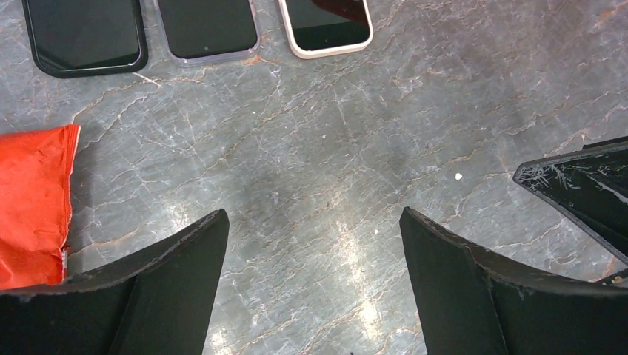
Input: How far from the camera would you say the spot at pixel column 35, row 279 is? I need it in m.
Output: 0.215 m
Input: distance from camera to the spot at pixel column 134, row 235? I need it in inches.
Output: 9.7 in
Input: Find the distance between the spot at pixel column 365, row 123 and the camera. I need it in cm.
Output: 28.9 cm
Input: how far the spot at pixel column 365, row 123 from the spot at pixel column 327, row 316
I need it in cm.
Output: 17.3 cm
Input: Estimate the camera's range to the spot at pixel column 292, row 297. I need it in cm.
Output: 27.0 cm
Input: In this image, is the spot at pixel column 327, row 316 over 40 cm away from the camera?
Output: No
